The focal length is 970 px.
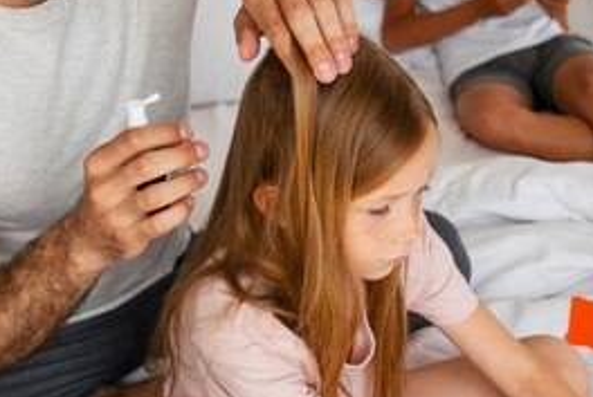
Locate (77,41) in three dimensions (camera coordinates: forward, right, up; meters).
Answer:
(1.16, -0.27, 0.19)

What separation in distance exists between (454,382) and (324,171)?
37cm

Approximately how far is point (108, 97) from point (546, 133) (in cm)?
97

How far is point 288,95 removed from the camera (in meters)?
0.94

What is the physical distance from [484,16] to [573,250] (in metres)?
0.80

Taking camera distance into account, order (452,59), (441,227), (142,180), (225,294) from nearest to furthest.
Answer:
(142,180) → (225,294) → (441,227) → (452,59)

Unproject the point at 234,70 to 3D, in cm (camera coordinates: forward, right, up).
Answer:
(198, -13, 27)

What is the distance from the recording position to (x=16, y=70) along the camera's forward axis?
1.12 meters

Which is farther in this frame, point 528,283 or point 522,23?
point 522,23

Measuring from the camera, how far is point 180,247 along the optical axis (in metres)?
1.38

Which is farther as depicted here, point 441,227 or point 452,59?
point 452,59

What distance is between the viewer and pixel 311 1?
908 mm

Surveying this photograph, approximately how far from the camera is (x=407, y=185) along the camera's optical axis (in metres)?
0.96

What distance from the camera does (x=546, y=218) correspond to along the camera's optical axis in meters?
1.54

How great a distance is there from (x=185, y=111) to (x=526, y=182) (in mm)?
569

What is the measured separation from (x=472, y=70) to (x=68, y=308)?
50.5 inches

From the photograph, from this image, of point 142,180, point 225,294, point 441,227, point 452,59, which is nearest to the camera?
point 142,180

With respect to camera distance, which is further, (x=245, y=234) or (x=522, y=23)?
(x=522, y=23)

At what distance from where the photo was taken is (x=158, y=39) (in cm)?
123

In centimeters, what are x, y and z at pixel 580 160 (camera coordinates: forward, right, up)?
(185, 54, 7)

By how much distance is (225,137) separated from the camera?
1.86m

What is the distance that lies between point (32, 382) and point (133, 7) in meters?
0.48

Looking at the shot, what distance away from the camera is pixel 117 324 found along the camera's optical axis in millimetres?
1254
